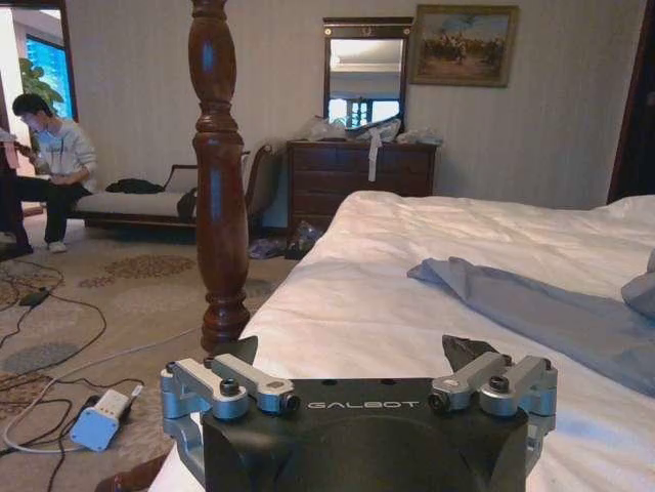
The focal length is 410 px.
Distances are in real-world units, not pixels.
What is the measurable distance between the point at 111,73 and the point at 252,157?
6.076 ft

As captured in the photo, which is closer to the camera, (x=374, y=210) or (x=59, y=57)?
(x=374, y=210)

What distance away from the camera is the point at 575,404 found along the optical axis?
317 mm

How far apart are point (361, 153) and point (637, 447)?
9.873 ft

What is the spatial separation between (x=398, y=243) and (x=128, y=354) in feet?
4.307

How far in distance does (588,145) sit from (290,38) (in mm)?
2712

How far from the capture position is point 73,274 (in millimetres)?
2552

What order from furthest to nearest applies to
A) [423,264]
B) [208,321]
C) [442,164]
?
[442,164] → [208,321] → [423,264]

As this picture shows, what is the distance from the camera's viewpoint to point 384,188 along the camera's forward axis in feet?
10.464

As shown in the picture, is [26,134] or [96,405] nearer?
[96,405]

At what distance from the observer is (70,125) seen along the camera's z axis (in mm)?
3150

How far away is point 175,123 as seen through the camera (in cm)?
373.7

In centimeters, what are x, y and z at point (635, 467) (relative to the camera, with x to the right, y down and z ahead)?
(19.7, 14.0, 26.0)

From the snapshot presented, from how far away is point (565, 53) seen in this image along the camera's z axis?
3.280m

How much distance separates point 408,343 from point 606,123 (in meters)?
3.908

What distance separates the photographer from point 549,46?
328.0 centimetres

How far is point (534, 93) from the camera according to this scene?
3.367m

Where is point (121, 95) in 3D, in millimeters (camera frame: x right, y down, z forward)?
(-1942, -1449, 3737)

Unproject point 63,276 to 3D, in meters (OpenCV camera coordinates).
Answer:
(-1.658, 0.155, 2.501)

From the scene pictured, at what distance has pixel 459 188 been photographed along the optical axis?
3.597 meters

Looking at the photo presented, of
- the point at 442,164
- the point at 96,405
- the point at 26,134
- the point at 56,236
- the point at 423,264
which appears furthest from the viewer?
the point at 26,134

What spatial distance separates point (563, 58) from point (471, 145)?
97.2 cm

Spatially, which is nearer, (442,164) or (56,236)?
(56,236)
